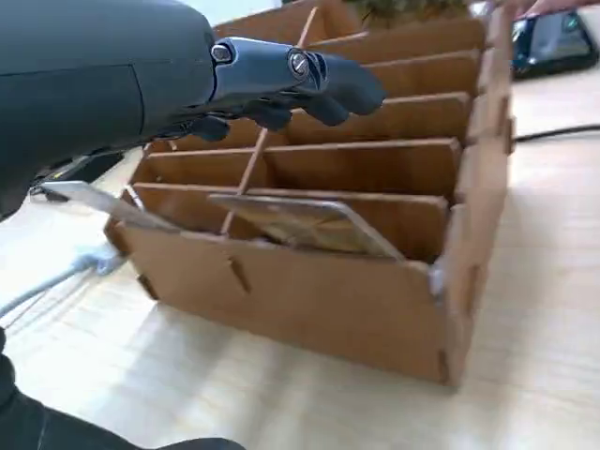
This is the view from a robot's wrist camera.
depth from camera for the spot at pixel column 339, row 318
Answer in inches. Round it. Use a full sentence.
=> From the viewpoint of this photo, the spot at pixel column 339, row 318 is 6 in away.
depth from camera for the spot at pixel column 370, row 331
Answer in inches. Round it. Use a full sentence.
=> From the viewpoint of this photo, the spot at pixel column 370, row 331 is 6 in away.
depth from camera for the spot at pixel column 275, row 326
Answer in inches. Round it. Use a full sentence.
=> From the viewpoint of this photo, the spot at pixel column 275, row 326 is 8 in away.
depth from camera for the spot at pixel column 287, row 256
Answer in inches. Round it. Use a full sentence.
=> From the viewpoint of this photo, the spot at pixel column 287, row 256 is 6 in away.
